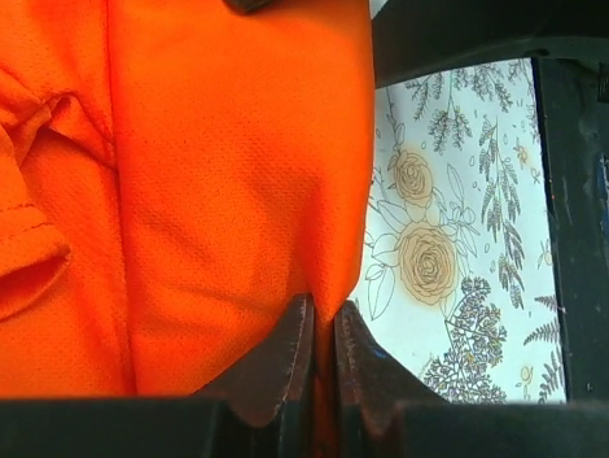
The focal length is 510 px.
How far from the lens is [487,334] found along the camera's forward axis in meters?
0.255

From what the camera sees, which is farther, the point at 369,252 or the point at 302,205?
the point at 369,252

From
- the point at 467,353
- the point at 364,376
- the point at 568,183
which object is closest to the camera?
the point at 364,376

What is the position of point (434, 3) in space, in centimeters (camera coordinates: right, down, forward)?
(5.0, -8.7, 19.6)

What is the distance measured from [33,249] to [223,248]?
49 millimetres

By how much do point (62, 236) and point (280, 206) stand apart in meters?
0.061

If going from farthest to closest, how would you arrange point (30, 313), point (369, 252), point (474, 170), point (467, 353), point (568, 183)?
1. point (568, 183)
2. point (474, 170)
3. point (467, 353)
4. point (369, 252)
5. point (30, 313)

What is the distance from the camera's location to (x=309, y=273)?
14.2 centimetres

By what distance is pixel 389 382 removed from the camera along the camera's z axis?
8.4 centimetres

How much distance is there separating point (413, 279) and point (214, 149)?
0.411 feet

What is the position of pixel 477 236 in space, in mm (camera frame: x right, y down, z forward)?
(91, 4, 264)

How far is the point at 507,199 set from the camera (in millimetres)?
284

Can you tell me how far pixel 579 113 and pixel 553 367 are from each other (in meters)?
0.181

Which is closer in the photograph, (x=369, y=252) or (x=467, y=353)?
(x=369, y=252)

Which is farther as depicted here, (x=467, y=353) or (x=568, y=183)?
(x=568, y=183)

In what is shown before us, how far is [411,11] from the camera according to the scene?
0.660 ft

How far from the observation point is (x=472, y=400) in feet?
0.792

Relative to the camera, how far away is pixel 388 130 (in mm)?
241

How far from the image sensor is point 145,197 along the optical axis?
147 millimetres

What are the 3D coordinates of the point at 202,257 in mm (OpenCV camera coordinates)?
(-28, 8, 143)

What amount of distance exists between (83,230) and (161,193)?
0.091 ft

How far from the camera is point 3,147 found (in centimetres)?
13.7

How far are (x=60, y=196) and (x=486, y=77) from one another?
0.239 meters
